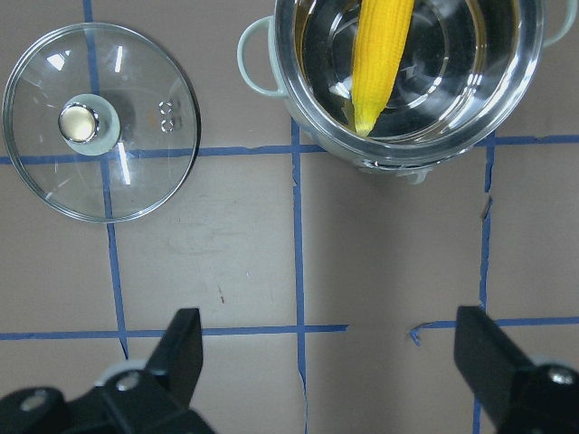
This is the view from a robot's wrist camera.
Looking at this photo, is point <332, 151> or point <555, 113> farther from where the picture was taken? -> point <555, 113>
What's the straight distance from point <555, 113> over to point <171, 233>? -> 502 millimeters
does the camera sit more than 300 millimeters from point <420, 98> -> yes
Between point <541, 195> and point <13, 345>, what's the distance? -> 723 millimeters
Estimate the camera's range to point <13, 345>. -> 571 millimeters
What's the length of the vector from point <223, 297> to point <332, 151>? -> 258 millimeters
